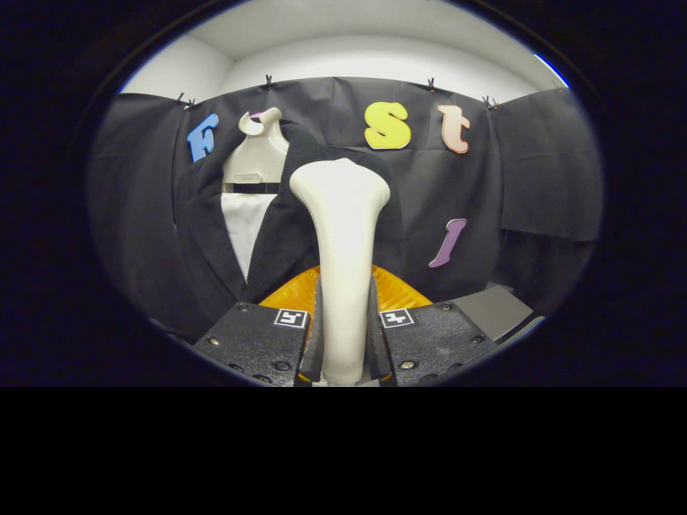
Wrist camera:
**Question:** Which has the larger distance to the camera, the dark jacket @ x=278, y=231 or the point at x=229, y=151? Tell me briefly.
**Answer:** Looks like the point at x=229, y=151.

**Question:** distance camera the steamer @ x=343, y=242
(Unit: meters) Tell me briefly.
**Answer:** About 0.112 m from the camera.

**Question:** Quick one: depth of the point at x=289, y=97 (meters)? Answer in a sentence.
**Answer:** It's 0.663 m away.

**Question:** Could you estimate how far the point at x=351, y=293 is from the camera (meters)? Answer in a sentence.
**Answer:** I'd say 0.094 m.

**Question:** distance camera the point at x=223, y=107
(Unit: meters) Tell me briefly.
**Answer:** About 0.645 m from the camera.

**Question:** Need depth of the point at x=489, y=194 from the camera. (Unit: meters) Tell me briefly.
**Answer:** About 0.657 m.

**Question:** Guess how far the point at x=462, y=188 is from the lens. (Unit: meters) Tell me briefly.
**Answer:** Roughly 0.663 m from the viewpoint.

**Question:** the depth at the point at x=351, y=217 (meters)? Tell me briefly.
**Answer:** Close to 0.120 m.

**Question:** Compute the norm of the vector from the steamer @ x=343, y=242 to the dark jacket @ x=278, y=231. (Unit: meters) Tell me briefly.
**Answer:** Looks like 0.101 m.

